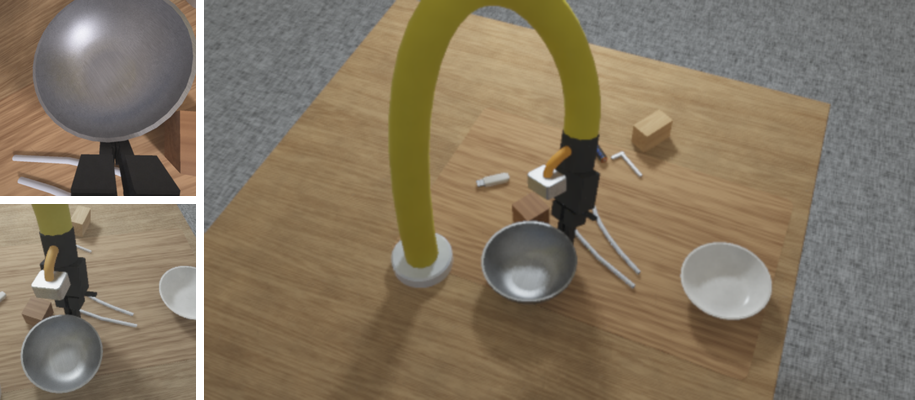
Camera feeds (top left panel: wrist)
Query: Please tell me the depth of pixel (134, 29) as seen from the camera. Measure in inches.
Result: 5.2 in, roughly.
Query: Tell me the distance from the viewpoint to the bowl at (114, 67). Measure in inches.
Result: 5.6 in.
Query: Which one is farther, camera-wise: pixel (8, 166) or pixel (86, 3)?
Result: Pixel (8, 166) lies farther out.
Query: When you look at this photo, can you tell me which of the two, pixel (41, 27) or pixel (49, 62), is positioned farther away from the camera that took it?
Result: Pixel (41, 27), I'd say.
